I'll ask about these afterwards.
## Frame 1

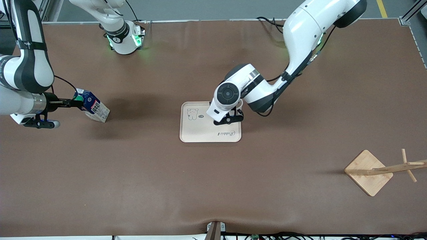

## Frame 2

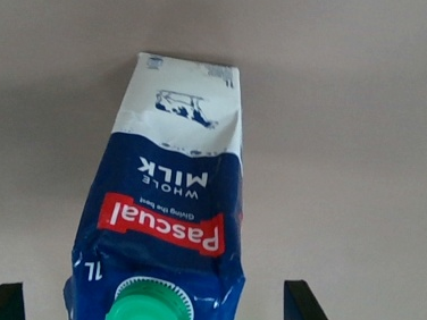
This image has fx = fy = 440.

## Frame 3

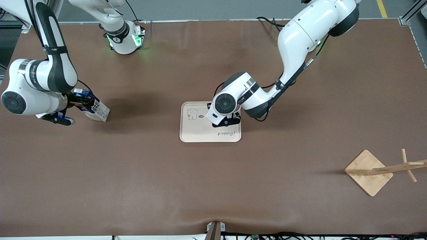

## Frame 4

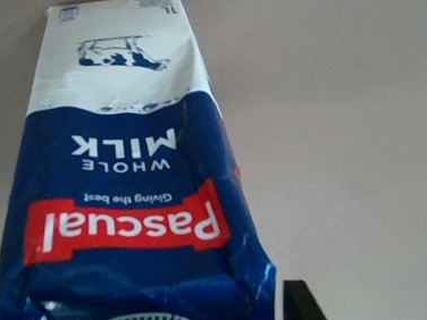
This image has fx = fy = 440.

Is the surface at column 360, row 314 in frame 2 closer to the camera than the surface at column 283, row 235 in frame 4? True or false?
false
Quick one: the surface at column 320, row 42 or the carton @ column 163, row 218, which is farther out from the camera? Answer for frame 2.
the surface at column 320, row 42
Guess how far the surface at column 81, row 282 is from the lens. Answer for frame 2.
176 mm
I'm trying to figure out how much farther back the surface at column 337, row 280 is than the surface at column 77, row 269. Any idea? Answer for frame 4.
355 mm
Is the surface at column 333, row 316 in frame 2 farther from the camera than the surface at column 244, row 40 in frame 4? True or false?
true
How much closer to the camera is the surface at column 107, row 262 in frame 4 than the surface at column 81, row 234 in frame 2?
69 mm
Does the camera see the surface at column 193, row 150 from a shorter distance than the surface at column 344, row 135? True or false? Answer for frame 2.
true
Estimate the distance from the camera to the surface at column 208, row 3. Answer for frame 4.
256 mm
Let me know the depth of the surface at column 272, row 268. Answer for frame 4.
117 mm
